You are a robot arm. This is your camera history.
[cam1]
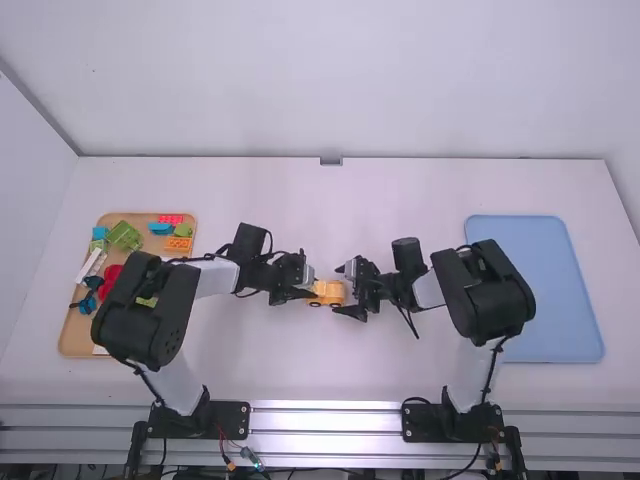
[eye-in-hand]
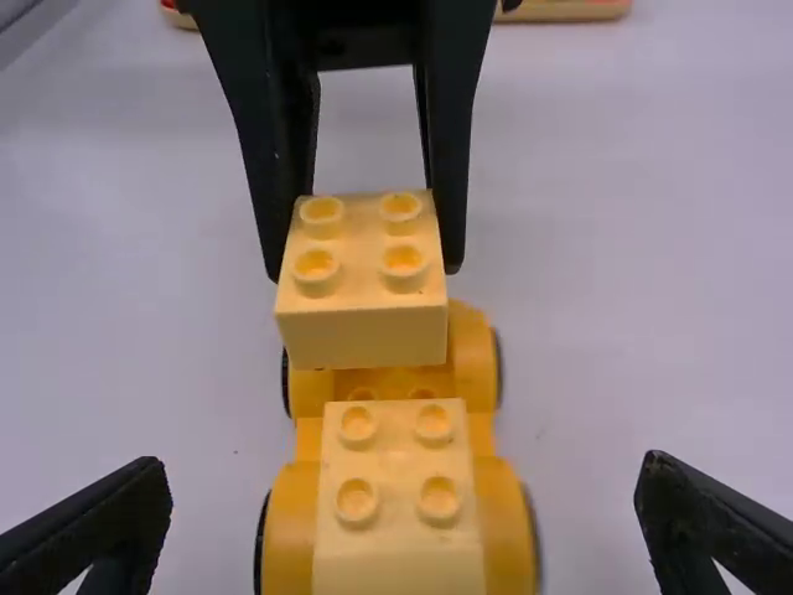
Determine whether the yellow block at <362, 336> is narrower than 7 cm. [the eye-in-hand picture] Yes
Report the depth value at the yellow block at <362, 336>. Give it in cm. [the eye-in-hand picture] Roughly 9.4 cm.
